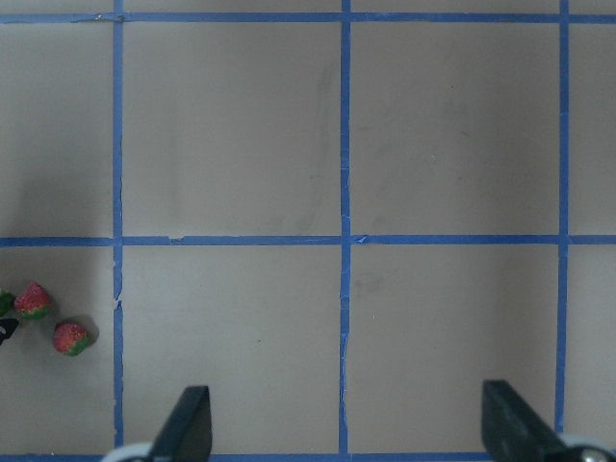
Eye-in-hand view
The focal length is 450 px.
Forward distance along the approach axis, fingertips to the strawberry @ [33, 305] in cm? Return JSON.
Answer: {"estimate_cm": 28.4}
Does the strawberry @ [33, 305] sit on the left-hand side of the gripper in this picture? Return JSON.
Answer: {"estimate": true}
